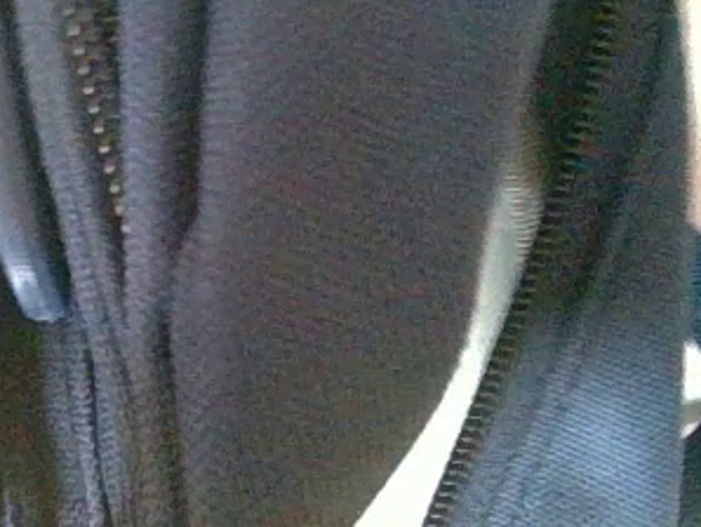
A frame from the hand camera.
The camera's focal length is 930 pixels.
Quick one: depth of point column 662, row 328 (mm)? About 145 mm
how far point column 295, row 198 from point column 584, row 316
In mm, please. About 75 mm
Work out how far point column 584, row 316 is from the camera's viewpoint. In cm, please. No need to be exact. About 14 cm
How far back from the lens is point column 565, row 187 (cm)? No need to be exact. About 14 cm
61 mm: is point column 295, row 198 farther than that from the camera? Yep
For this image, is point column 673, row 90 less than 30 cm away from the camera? Yep
